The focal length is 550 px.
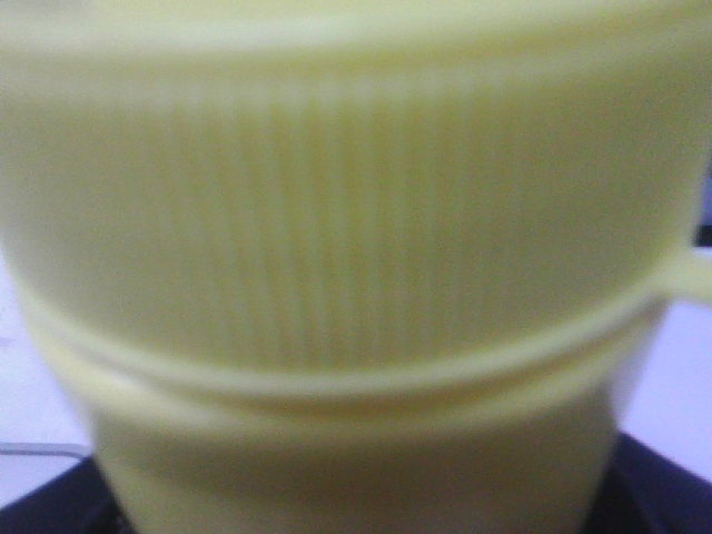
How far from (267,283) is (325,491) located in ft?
0.114

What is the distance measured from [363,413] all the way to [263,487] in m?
0.054

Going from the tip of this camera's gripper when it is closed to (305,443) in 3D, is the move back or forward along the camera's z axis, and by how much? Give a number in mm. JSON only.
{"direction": "back", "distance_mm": 30}

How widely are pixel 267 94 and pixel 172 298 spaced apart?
6.4 cm

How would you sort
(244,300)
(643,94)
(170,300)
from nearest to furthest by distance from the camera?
(244,300) < (170,300) < (643,94)

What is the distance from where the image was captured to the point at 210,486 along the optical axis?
7.2 cm

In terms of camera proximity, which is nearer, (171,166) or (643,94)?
(171,166)

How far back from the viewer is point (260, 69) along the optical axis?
6.16 inches

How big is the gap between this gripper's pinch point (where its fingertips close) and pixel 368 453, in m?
0.047

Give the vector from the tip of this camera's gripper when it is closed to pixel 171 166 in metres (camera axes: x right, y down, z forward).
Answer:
(-0.045, -0.052, 0.012)

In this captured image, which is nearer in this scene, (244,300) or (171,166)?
(244,300)

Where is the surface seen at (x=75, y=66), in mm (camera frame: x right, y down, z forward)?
(-86, -58, 172)

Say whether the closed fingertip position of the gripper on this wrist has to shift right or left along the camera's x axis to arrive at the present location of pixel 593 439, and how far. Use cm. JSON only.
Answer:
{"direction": "right", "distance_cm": 2.9}

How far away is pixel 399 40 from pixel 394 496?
131 mm

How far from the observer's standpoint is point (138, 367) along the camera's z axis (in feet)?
0.530

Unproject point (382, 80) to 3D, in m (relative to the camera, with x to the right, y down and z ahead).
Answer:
(0.008, -0.049, 0.155)

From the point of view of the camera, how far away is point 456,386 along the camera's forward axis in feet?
0.356

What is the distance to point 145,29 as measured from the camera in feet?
0.567

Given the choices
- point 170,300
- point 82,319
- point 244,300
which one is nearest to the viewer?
point 244,300

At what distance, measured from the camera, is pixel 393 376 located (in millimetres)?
105

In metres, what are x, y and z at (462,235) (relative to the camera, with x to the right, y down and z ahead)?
(0.019, -0.003, 0.093)

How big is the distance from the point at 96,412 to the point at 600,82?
0.579 ft

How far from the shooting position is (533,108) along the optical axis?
167 mm

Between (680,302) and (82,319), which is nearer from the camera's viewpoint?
(82,319)

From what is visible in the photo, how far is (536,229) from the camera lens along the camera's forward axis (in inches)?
6.84

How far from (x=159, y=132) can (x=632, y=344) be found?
8.53 inches

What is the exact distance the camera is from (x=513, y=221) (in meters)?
0.167
